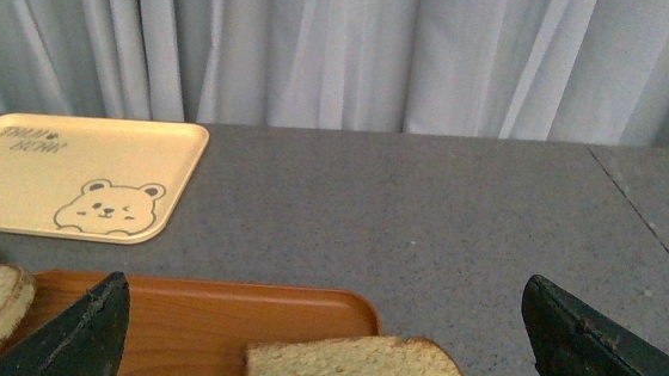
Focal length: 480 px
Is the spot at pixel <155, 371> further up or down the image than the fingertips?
The spot at pixel <155, 371> is further down in the image.
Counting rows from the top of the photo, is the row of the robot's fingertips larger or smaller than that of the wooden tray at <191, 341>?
The row number is smaller for the robot's fingertips.
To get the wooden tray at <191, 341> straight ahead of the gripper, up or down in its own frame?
The gripper should go down.
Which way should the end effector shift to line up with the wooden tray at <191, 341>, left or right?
Left, I think.
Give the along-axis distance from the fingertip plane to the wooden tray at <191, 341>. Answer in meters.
0.176 m ahead.
